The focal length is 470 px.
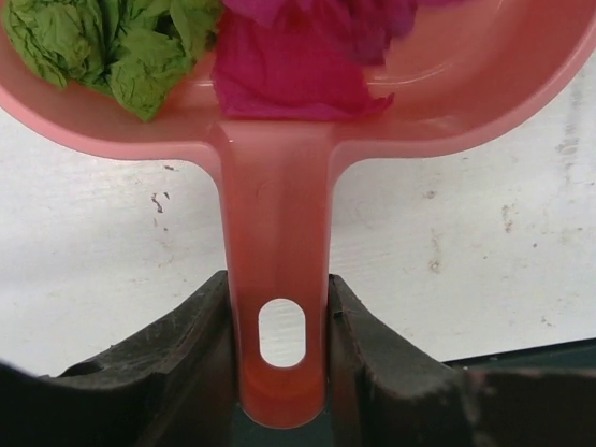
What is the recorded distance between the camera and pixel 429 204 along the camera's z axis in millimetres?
200

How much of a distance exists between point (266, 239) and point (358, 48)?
51 millimetres

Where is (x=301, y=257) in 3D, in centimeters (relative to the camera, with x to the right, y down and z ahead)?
(0.1, 0.8, 11.6)

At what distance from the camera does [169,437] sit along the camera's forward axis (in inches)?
2.47

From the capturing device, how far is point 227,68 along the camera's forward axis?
11.2cm

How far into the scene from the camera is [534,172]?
19.7 cm

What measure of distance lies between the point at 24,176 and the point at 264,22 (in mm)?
127

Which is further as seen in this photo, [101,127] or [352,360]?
[101,127]

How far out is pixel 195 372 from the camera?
0.257 ft

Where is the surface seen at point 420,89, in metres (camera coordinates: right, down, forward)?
(0.032, -0.035, 0.123)

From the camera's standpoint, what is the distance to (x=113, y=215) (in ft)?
0.624

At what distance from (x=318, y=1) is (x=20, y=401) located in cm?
9.9

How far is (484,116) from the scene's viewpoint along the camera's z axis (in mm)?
103

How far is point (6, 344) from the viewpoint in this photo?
8.37 inches

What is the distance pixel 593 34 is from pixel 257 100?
2.81 inches

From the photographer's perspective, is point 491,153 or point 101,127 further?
point 491,153

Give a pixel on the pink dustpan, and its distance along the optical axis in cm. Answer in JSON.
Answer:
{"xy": [274, 202], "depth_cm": 11.2}

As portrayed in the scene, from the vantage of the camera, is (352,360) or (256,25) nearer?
(352,360)
